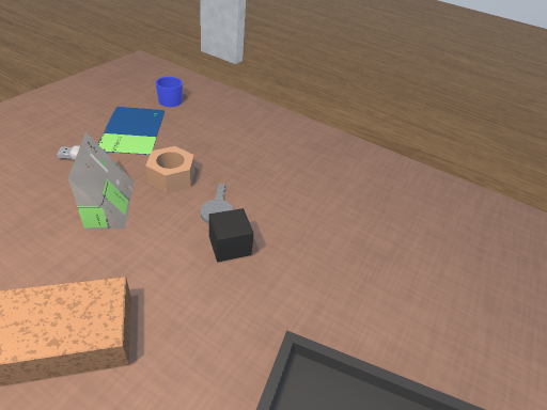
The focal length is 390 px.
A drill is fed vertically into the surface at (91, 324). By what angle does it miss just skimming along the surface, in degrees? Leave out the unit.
90
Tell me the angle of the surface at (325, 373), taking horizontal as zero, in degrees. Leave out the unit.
1
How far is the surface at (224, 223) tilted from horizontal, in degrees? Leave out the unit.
0
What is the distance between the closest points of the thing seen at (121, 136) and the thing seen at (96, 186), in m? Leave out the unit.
0.042
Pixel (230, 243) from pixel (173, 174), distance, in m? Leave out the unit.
0.093
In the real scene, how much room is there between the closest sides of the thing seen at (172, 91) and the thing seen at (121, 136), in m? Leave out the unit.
0.010
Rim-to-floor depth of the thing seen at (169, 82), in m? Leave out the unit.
0.020
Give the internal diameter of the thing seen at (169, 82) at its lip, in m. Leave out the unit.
0.027
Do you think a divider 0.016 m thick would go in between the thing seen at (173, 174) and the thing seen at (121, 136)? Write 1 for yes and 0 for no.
1
